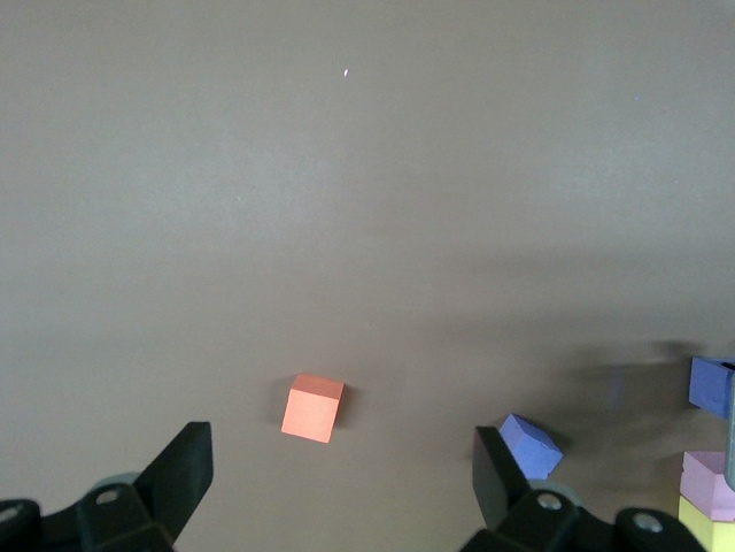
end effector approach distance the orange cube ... 38 cm
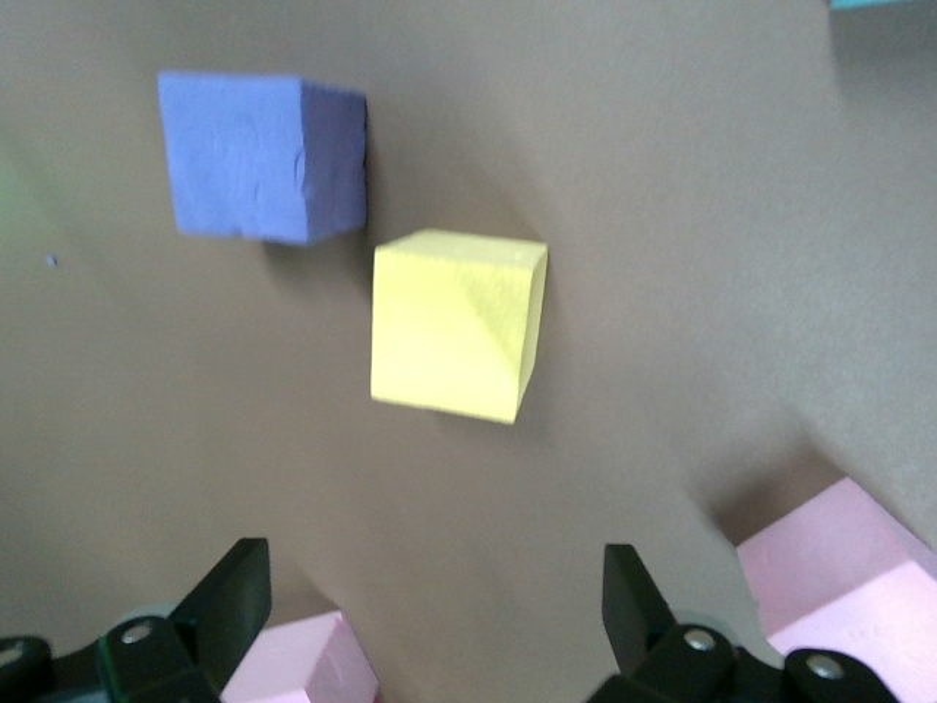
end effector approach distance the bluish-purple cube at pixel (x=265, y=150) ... 5 cm
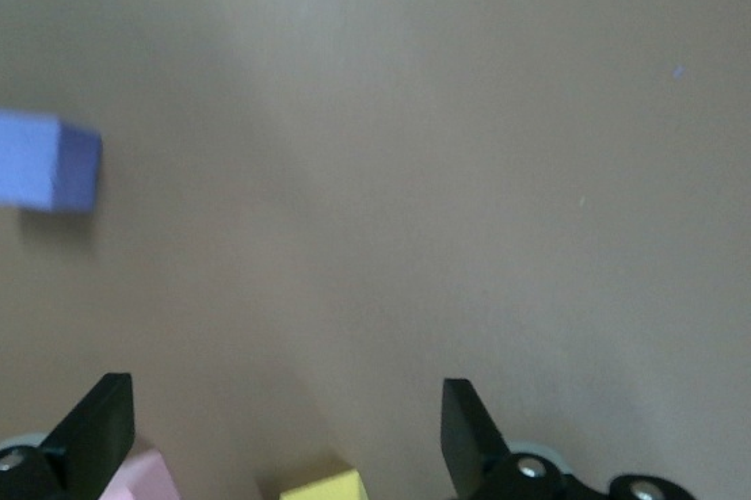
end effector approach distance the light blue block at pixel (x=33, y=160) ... 18 cm
